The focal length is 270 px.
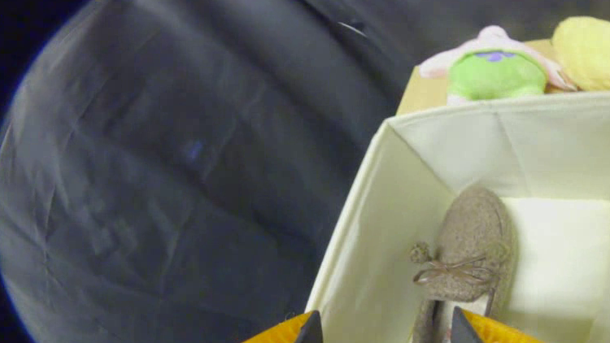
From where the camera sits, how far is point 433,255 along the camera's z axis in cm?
21.7

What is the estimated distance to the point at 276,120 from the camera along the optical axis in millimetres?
612

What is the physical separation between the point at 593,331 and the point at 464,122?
0.750 feet

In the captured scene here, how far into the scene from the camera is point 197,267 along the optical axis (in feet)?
1.788

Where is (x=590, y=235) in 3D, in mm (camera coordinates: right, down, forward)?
(233, 51, 120)

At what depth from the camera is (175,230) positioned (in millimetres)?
541

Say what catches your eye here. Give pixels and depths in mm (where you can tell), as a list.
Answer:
- open cream storage box (381,236): 194 mm
- brown loafer (464,268)

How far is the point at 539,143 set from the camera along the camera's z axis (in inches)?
5.19

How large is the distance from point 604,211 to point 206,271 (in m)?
0.690

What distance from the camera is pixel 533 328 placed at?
0.124m

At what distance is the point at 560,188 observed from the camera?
0.150 meters

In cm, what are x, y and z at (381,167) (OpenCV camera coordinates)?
(5.8, -0.5, 20.0)

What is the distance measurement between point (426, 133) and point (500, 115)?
6.9 cm

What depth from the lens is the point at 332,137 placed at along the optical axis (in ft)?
2.150

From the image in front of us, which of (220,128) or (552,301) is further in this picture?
(220,128)

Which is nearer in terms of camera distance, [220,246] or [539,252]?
[539,252]

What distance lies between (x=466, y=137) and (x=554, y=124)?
0.239 ft

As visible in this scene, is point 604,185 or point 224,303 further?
point 224,303
